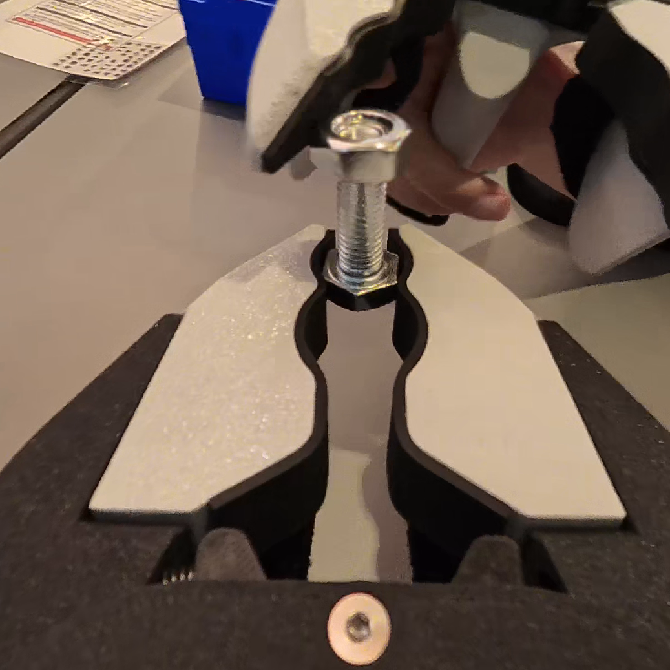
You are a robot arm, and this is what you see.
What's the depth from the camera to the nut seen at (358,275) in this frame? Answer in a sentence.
It's about 0.11m away.
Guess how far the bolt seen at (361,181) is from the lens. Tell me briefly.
0.09m or so.
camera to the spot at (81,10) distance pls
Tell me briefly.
Approximately 0.54m.
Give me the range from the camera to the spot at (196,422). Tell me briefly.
0.08m or so.
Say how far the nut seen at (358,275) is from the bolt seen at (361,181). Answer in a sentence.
My estimate is 0.02m.
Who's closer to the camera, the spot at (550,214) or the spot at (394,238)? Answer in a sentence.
The spot at (394,238) is closer.
